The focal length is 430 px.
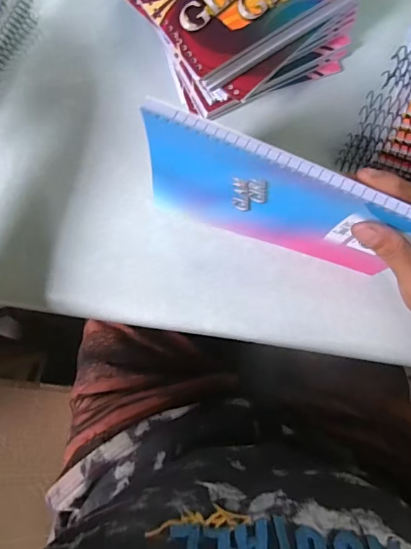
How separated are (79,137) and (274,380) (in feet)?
0.99

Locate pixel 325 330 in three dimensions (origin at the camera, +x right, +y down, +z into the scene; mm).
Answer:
(100, 45, 373)

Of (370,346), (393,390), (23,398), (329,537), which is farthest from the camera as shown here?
(23,398)

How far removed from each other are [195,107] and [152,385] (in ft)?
0.95

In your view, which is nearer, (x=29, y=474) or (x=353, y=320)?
(x=353, y=320)

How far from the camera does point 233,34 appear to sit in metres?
0.30

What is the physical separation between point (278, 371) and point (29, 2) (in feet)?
1.43

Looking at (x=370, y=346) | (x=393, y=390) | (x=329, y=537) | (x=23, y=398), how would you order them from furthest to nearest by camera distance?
1. (x=23, y=398)
2. (x=393, y=390)
3. (x=370, y=346)
4. (x=329, y=537)

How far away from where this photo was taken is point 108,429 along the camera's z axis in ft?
1.54

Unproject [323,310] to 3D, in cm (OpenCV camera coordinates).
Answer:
(9.9, 2.8, 37.2)

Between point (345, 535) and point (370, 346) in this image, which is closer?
point (345, 535)

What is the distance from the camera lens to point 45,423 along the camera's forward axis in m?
0.56

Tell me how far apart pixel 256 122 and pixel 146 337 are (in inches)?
10.79

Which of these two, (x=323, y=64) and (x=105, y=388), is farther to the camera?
(x=105, y=388)

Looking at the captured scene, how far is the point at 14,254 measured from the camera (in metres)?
0.38

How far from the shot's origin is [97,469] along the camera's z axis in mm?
449

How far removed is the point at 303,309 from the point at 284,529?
0.16 meters

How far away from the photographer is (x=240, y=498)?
0.974 ft

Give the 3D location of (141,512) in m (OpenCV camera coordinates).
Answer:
(-0.039, 0.142, 0.280)

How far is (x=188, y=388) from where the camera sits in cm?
46.9

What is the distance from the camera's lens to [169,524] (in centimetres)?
26.6

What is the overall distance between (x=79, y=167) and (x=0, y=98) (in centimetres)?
10.3

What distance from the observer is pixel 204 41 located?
0.983 ft
